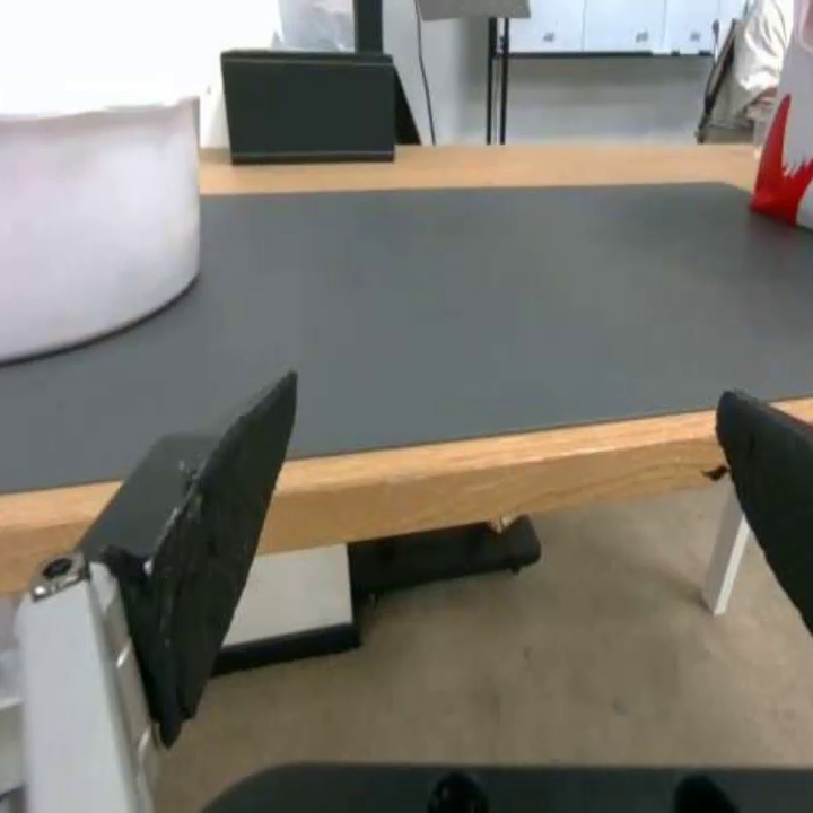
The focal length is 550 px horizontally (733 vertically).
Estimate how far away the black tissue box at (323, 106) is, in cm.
66.8
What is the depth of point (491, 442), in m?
0.259
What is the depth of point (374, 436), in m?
0.256
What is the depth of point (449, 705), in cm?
108.0
